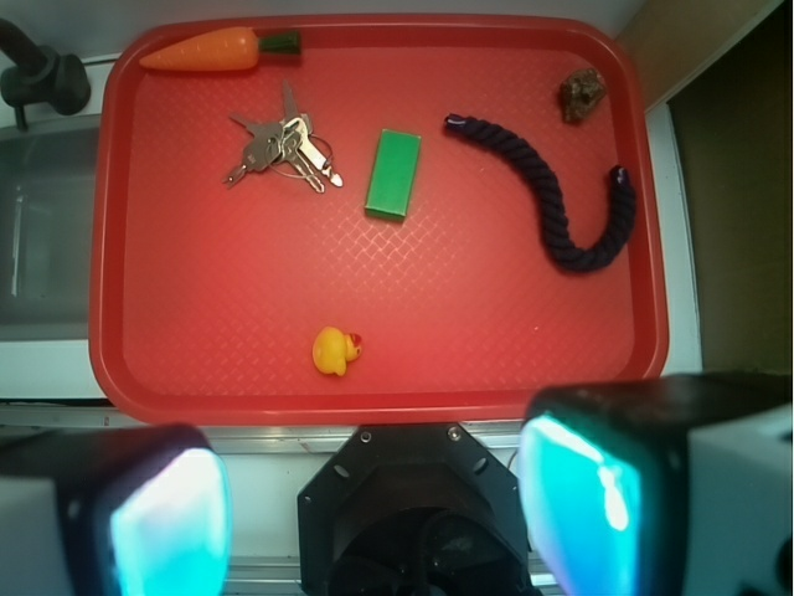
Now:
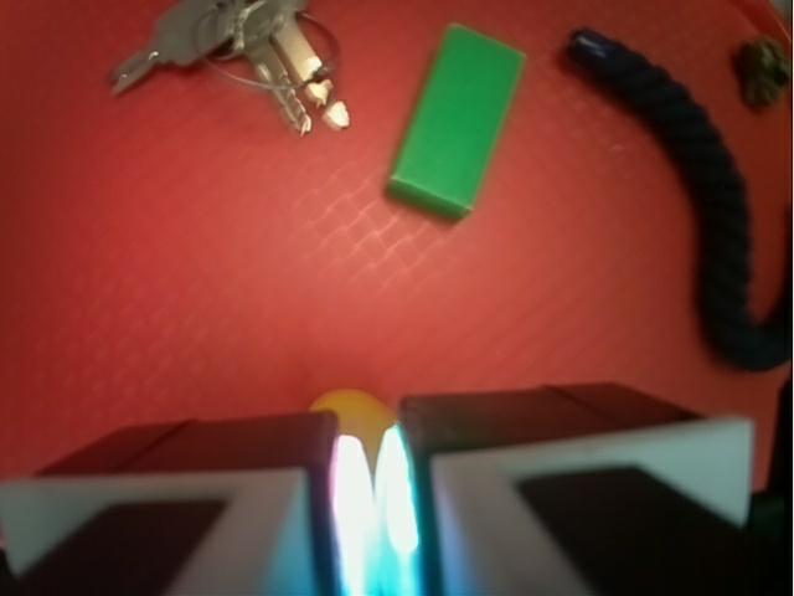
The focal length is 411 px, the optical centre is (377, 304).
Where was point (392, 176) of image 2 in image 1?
[365, 206]
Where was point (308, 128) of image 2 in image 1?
[323, 190]
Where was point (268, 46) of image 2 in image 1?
[297, 154]
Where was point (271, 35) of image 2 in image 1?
[298, 148]
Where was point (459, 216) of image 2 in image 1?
[402, 219]
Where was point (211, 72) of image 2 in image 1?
[272, 172]
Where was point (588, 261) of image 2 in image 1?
[474, 230]
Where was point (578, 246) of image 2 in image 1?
[467, 223]
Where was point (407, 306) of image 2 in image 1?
[384, 267]
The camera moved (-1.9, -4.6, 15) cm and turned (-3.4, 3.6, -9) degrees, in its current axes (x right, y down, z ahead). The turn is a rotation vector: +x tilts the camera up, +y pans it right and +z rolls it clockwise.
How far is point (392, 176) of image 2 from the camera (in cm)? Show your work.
Same point in image 1: (365, 206)
Lens distortion: small
With the camera's turn undone = (365, 206) rotated by (3.4, -3.6, 9) degrees = (357, 177)
Disparity in x = 357 - 392 = -35 px
Pixels from centre = 357 - 377 = -20 px
Depth = (focal length * move right - pixels from centre * move ahead) / disparity = (411 * (-1.9) - (-20) * 15) / (-35) = (-780.9 - (-300)) / (-35) = -480.9 / (-35) = 13.7 cm
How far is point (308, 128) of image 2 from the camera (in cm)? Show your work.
Same point in image 1: (323, 190)
Lens distortion: small
With the camera's turn undone = (323, 190) rotated by (3.4, -3.6, 9) degrees = (316, 153)
Disparity in y = 153 - 128 = 25 px
Pixels from centre = 153 - 304 = -151 px
Depth = (focal length * move down - pixels from centre * move ahead) / disparity = (411 * (-4.6) - (-151) * 15) / 25 = (-1890.6 - (-2265)) / 25 = 374.4 / 25 = 15.0 cm
